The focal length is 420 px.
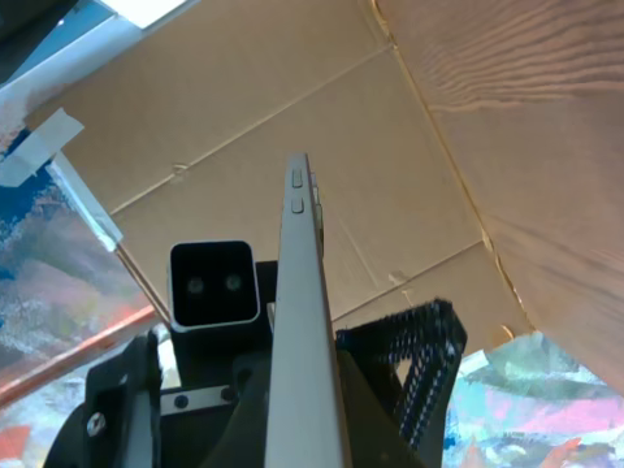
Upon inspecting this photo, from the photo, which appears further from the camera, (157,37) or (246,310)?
(157,37)

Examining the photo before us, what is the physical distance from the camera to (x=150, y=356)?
0.15m

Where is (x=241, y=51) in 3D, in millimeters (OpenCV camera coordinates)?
(-111, -286, 653)

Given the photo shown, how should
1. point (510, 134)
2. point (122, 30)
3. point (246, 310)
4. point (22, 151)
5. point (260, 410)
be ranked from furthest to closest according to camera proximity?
point (22, 151) > point (122, 30) > point (510, 134) > point (246, 310) > point (260, 410)

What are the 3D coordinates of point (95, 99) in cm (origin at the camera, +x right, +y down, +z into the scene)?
(-34.8, -21.7, 65.8)

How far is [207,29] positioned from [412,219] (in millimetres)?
461

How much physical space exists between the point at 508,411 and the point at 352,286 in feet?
1.41

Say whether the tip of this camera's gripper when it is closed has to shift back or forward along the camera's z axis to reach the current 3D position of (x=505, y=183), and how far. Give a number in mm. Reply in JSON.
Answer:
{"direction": "forward", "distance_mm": 486}

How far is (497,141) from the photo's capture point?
0.53 meters

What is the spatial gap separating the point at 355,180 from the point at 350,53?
202 mm

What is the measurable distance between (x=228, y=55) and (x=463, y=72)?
353mm

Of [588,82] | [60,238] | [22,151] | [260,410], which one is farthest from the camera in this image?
[60,238]

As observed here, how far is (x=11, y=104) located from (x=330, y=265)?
597 mm

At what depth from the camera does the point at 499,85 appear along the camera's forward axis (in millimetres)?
455

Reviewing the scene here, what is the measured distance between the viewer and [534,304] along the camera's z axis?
2.410ft

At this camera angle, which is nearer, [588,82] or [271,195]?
[588,82]

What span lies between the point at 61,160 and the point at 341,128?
1.541 ft

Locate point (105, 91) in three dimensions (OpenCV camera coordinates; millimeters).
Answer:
(-330, -228, 655)

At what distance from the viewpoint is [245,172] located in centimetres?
70.6

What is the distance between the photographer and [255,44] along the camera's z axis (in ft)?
2.14

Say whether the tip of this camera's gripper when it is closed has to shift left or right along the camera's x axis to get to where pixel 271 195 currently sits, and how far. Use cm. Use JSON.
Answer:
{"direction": "left", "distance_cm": 6.6}

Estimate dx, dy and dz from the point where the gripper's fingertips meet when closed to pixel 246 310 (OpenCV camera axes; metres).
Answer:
(-0.025, 0.001, 0.099)

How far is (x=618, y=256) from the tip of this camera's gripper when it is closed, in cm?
44.5

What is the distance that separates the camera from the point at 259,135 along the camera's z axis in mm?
692

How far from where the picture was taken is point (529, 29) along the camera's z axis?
0.36 meters

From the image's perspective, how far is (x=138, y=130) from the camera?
675 millimetres

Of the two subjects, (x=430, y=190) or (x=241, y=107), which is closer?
(x=241, y=107)
